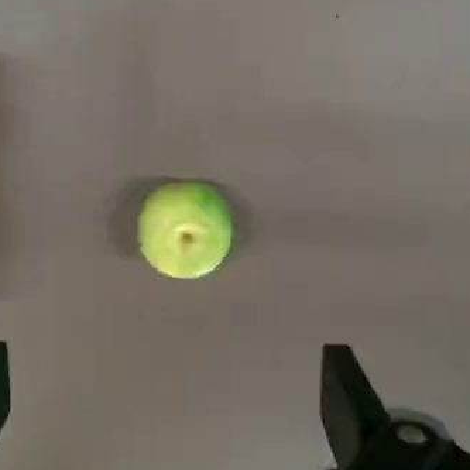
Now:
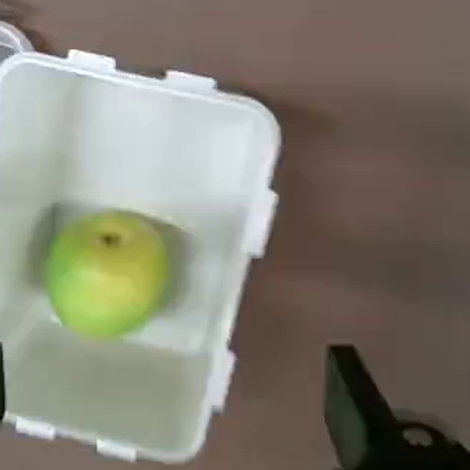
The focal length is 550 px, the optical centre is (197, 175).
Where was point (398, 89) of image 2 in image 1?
[56, 29]
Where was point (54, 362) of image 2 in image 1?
out of view
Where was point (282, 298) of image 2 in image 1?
[3, 210]
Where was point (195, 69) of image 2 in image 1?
out of view
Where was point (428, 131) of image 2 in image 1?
[86, 59]
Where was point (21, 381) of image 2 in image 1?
out of view
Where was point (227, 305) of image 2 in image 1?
out of view
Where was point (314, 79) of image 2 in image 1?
out of view
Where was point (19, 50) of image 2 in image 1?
out of view
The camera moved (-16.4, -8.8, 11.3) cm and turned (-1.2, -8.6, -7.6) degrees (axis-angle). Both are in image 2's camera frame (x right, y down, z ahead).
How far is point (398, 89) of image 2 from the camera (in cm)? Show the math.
Same point in image 1: (56, 29)
Lens distortion: small
Corrected for the turn = (56, 29) rotated by (1.2, 8.6, 7.6) degrees = (161, 9)
Parallax in x = 161 - 398 = -237 px
Pixels from centre = 161 - 197 = -36 px
Depth = (focal length * move right - pixels from centre * move ahead) / parallax = (550 * (-16.4) - (-36) * 11.3) / (-237) = (-9020 - (-406.8)) / (-237) = -8613.2 / (-237) = 36.3 cm
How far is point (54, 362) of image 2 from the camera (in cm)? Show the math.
Same point in image 1: out of view, so can't triangulate
Depth by eye ≈ 37.8 cm
